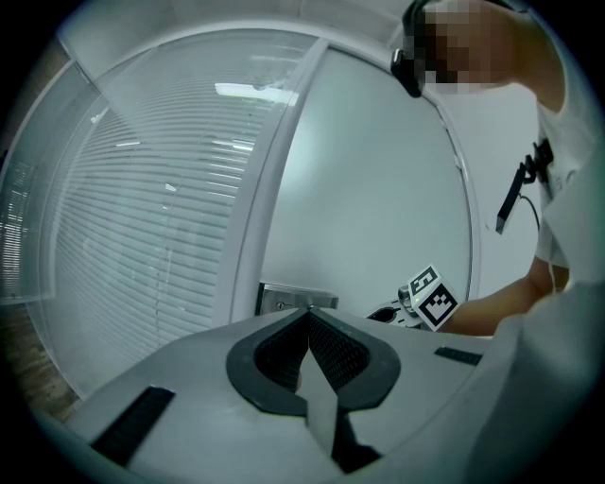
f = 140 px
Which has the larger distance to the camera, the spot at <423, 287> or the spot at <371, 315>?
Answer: spot at <371, 315>
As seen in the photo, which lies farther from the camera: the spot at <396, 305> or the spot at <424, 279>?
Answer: spot at <396, 305>
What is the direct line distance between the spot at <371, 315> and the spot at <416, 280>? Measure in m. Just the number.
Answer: 0.117
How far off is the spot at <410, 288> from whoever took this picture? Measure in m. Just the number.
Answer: 0.216
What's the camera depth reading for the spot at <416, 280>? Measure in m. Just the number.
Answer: 0.222
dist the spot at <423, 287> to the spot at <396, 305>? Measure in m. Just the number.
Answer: 0.075
